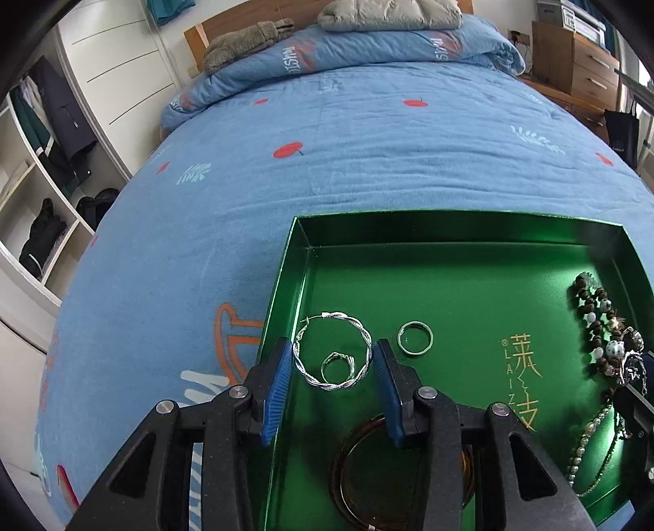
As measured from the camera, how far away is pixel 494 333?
0.129 m

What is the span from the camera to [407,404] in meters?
0.073

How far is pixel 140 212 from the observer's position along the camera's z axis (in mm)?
354

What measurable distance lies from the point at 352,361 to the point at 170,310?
0.567 ft

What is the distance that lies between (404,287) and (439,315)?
3.0 centimetres

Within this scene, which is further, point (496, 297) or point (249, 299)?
point (249, 299)

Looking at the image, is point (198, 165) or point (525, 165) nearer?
point (525, 165)

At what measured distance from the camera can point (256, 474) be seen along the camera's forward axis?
9.7cm

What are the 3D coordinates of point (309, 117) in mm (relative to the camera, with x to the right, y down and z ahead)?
(-42, -286, 382)

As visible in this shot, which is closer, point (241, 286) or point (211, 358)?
point (211, 358)

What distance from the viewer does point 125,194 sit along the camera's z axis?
1.583 feet

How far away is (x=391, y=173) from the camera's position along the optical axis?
0.787ft

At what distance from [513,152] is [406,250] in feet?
0.801

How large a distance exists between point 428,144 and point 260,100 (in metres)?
0.568

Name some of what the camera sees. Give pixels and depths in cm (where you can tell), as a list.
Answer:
- wardrobe (45, 163)
- small silver ring (337, 362)
- plain silver ring (415, 337)
- twisted silver hoop (364, 331)
- green tray (450, 229): 15.8 cm

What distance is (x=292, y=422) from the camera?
12.6 cm

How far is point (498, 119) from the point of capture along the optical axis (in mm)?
294

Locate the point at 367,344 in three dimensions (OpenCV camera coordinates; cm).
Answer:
(1.9, 3.7, 13.5)
